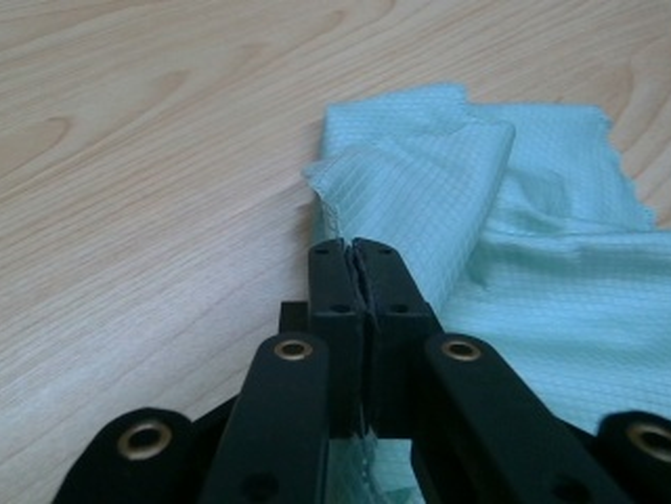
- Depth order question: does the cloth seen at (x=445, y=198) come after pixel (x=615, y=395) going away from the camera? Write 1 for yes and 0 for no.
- 1
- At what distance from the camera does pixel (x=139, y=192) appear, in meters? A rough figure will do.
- Roughly 0.16 meters.
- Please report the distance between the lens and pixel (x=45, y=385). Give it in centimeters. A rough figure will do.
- Roughly 12 centimeters.
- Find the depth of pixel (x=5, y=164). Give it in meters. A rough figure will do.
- Roughly 0.15 meters.
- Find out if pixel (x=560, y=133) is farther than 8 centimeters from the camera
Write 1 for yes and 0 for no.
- 1
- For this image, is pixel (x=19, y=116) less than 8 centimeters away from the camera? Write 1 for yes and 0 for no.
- 0
